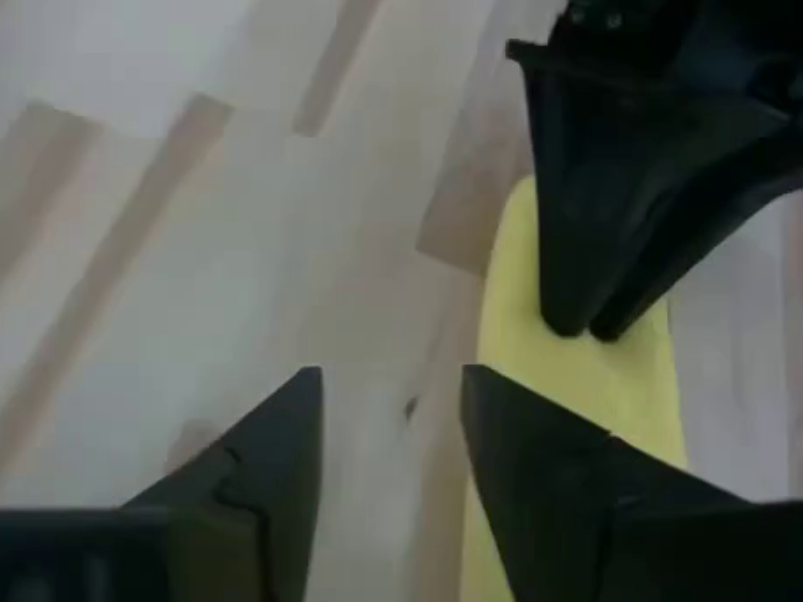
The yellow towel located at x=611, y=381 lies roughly 4.7 in from the fingertips.
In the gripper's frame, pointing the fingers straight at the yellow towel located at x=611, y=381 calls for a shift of 3.3 in right and 1.7 in down.
